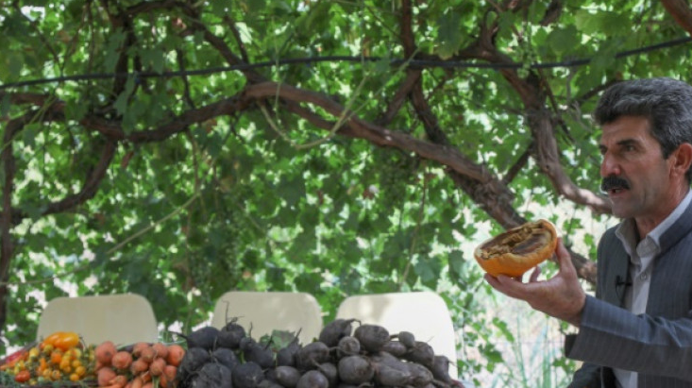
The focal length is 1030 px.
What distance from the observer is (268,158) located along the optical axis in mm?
4550

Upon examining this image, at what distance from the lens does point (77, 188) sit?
5143 mm

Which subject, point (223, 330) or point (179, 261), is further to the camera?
point (179, 261)

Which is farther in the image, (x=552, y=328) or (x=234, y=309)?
(x=552, y=328)

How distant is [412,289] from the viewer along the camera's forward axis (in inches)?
167

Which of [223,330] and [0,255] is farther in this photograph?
[0,255]

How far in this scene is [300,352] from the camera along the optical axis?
2.68m

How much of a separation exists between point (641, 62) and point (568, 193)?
637 millimetres

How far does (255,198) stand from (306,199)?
0.86 feet

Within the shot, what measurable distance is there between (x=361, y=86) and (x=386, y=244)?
0.79 m

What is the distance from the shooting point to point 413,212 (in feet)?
14.3

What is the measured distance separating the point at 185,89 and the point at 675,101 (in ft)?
9.56

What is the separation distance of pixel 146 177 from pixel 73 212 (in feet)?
1.17

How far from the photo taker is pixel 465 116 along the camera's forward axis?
176 inches

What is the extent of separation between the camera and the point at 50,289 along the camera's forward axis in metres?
4.68

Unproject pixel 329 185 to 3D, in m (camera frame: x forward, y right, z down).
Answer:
(4.29, -0.07, -0.04)

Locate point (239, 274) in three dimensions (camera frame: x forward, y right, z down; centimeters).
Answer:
(441, -45, 34)

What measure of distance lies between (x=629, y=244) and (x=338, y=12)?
2559 mm

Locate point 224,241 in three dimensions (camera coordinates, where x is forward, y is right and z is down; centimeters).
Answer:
(434, -51, 20)

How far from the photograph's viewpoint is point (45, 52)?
15.0ft

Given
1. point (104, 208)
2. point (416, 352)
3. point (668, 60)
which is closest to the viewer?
point (416, 352)

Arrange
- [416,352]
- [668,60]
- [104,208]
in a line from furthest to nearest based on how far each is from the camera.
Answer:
1. [104,208]
2. [668,60]
3. [416,352]

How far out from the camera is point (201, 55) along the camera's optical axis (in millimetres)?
4315
